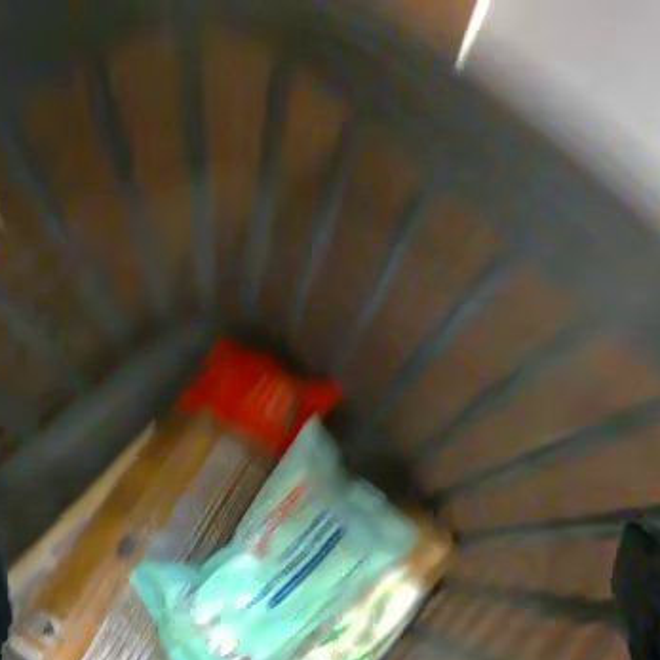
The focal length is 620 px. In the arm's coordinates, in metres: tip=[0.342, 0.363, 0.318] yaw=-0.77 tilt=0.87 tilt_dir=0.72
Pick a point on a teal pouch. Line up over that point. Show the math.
Teal pouch: at (255, 594)
Going straight down, the gripper lands at: (262, 596)
Offset right in the image ≈ -0.004 m
Offset up in the image ≈ 0.001 m
Image right, in the arm's axes = (cos(yaw), sin(yaw)) = (cos(-0.77), sin(-0.77)) = (0.718, -0.696)
Image up, in the arm's axes = (-sin(yaw), cos(yaw)) = (0.696, 0.718)
Move = offset right · image right + offset up · image up = -0.004 · (0.718, -0.696) + 0.001 · (0.696, 0.718) = (-0.002, 0.004) m
Goal = tip + move = (0.342, 0.363) + (-0.002, 0.004) = (0.340, 0.367) m
Length of the move = √((-0.002)² + 0.004²) = 0.004 m
Already lined up (within 0.02 m)? 0.004 < 0.02, so yes
